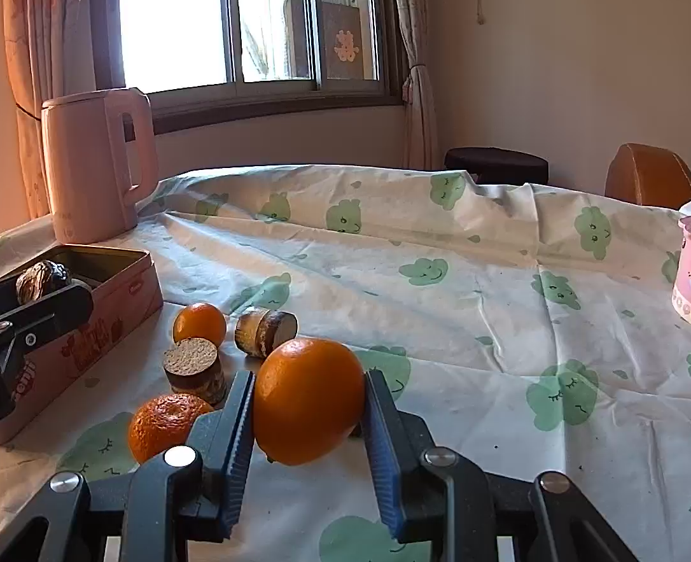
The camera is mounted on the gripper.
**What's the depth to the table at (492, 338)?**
25.7cm

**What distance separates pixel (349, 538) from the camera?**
13.6cm

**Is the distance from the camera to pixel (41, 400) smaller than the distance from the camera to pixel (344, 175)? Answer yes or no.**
yes

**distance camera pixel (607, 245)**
34.5cm

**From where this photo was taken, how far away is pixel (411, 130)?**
225.4cm

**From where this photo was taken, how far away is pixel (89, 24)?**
82.3cm

